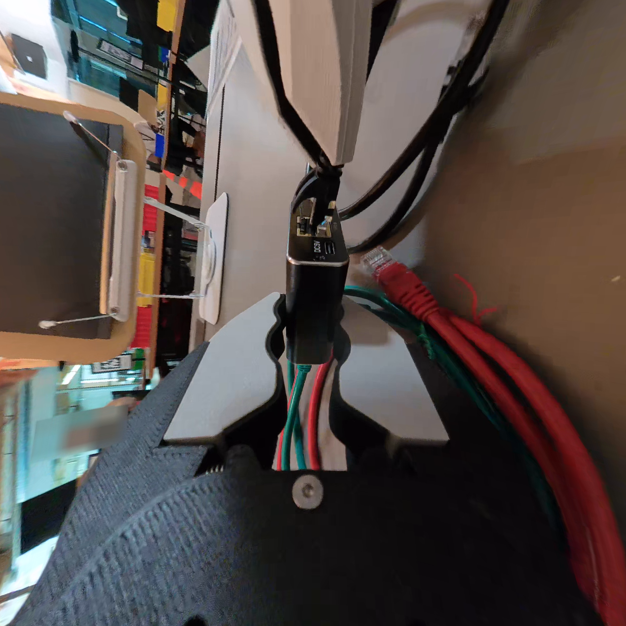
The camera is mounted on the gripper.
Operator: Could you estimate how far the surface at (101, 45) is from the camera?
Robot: Somewhere near 80.5 in.
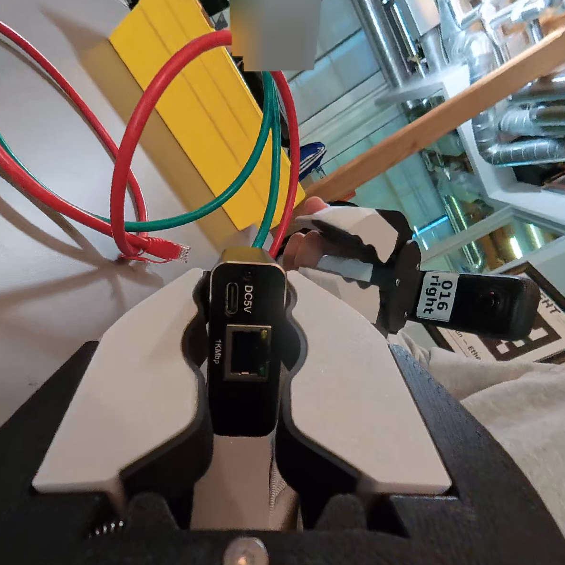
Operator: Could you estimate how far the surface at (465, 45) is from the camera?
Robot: Somewhere near 149.6 in.
